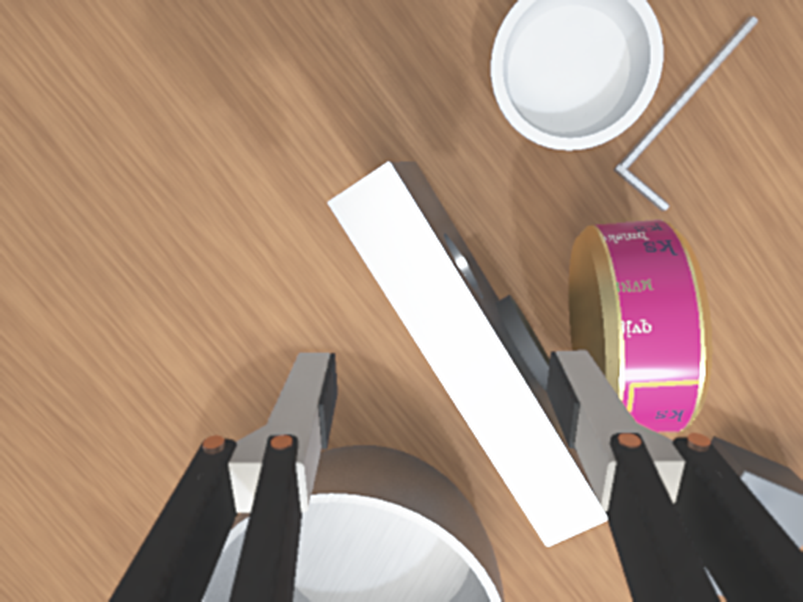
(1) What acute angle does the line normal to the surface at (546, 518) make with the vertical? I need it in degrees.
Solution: 0
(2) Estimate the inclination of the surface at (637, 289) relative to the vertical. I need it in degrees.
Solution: 54
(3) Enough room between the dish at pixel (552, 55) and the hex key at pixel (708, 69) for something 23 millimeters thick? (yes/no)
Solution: no
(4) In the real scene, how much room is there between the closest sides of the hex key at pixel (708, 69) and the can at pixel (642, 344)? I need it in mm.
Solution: 19
